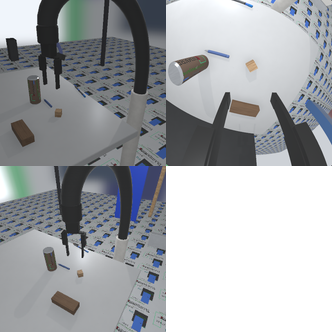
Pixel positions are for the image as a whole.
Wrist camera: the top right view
[INFO] depth at the pen near (x=217, y=53): 202 mm
[INFO] depth at the can near (x=186, y=68): 113 mm
[INFO] depth at pixel (x=288, y=36): 198 mm
[INFO] depth at the block near (x=251, y=65): 209 mm
